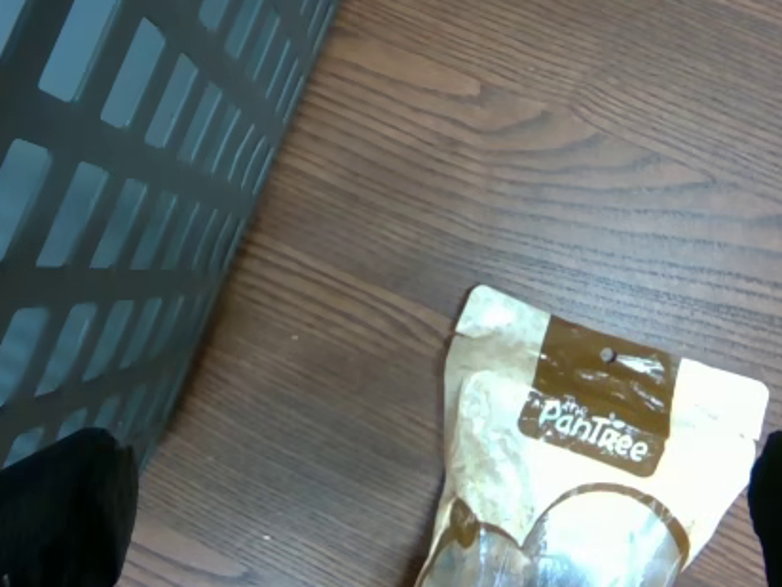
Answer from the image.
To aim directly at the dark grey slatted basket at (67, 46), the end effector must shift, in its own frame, up.
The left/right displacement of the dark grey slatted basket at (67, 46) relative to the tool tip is 7.1 cm to the left.
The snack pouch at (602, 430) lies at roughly 30.0 cm from the camera.
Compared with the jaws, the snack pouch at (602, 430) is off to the right.
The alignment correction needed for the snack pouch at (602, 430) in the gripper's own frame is 8.8 cm to the right and 13.9 cm down.
